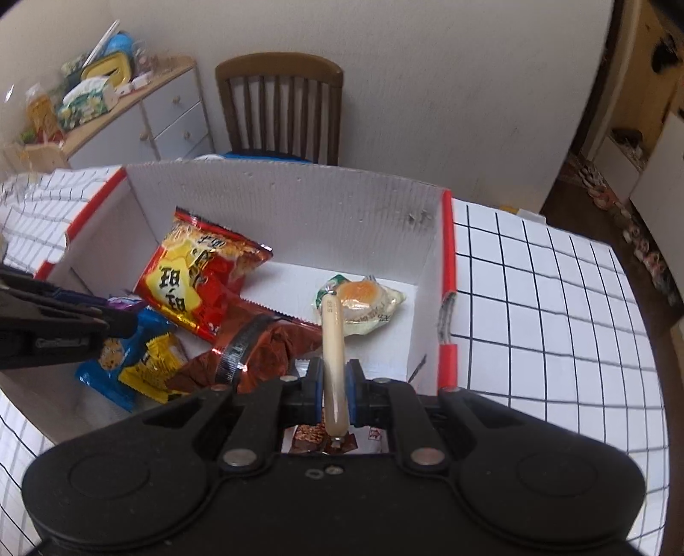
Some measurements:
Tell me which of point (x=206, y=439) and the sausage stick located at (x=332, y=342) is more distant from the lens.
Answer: sausage stick located at (x=332, y=342)
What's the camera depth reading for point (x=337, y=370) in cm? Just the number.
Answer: 12.7
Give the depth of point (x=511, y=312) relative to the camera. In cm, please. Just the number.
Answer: 26.5
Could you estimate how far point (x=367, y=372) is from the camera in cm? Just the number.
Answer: 23.3
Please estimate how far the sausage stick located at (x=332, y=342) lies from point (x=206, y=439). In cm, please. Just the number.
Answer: 7.6
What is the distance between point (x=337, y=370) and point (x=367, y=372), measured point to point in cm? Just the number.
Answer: 11.2
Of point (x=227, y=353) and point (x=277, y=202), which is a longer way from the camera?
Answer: point (x=277, y=202)
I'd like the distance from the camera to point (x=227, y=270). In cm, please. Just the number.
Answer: 23.8
